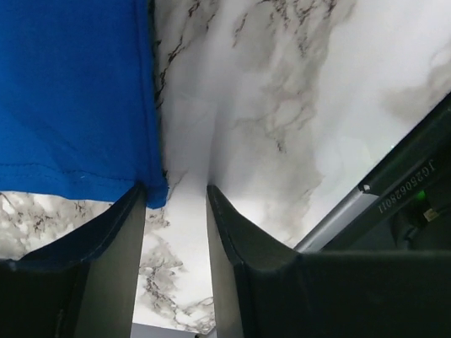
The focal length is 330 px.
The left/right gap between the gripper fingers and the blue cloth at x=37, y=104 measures 0.05 metres left.
